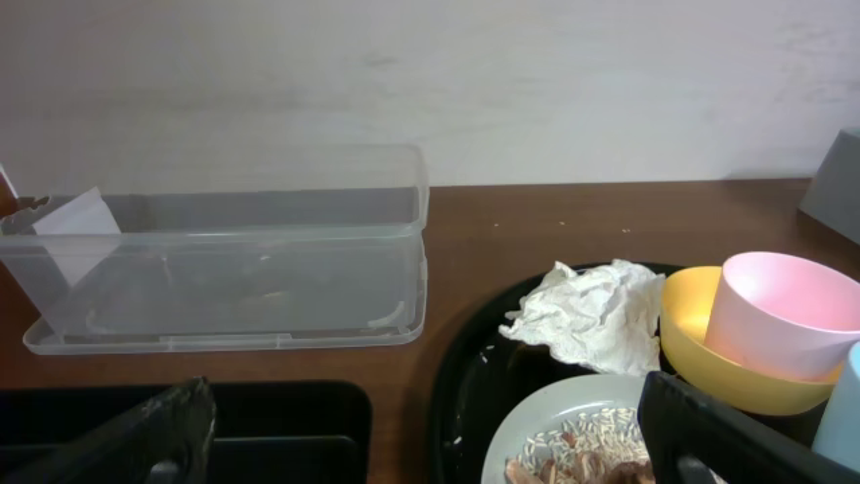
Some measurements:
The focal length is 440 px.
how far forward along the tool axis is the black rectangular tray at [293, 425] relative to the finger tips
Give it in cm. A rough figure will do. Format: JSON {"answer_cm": 12}
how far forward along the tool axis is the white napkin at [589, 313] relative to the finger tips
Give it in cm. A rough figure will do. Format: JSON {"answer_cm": 20}
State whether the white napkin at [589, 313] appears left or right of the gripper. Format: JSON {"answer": "right"}
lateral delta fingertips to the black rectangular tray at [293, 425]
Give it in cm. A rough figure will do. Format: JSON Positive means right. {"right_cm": -9}
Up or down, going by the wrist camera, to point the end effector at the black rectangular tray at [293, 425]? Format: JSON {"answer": "down"}
